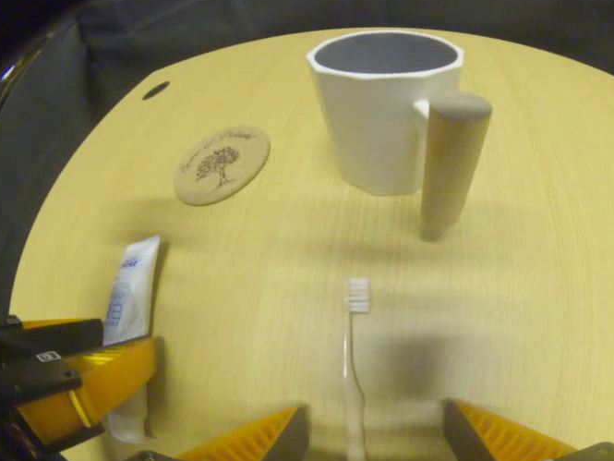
Give me the depth of the round cork coaster at (222, 165). [m] No need to be exact. Answer: 0.25 m
Let me check the distance from the round cork coaster at (222, 165) to the pale toothbrush at (353, 396). [m] No need to be exact. Answer: 0.22 m
Give the 3D distance separating the wooden peg handle at (454, 161) and the white cup at (385, 110). [m] No need to be exact. Answer: 0.05 m
Tell me whether the spot at pixel (159, 197) is closer to the camera than the pale toothbrush at (353, 396). (Y/N) Answer: N
Given 0.2 m, is the white cup at (385, 110) nearer the camera than that? (Y/N) Answer: Y
Is it the spot at pixel (163, 263) or the wooden peg handle at (454, 161) that's farther from the camera? Answer: the spot at pixel (163, 263)
What is the depth separation between the spot at pixel (120, 361) and the spot at pixel (259, 152), the farther of the two (m)? No need to be exact. Answer: 0.11 m
